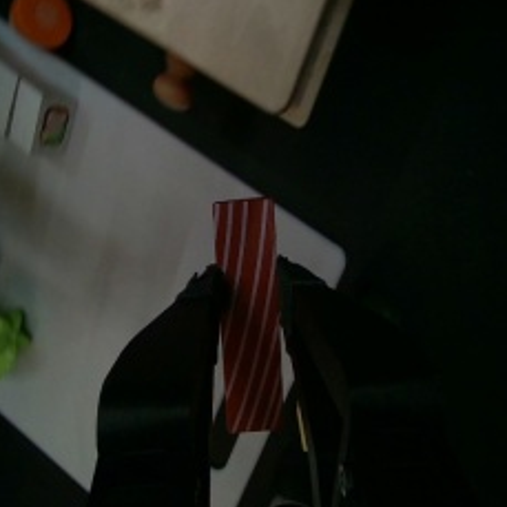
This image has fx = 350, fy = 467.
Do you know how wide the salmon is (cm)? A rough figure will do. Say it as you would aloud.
Two centimetres.

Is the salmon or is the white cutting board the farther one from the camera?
The white cutting board.

